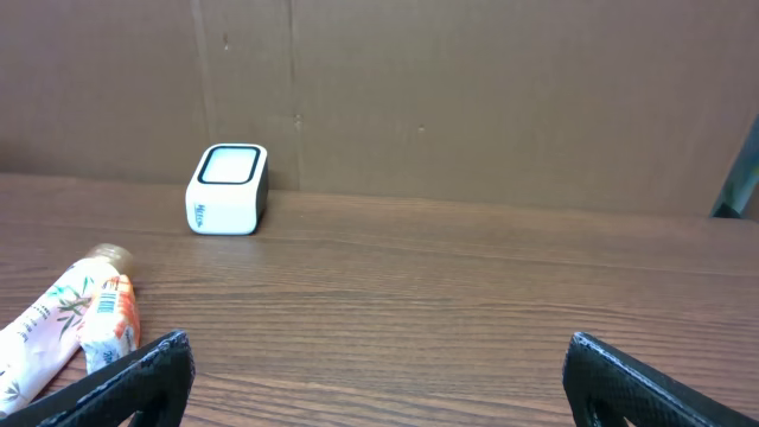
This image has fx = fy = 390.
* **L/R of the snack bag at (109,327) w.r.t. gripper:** left
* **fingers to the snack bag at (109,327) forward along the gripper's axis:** 5.8 inches
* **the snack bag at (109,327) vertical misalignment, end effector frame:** 4.9 inches down
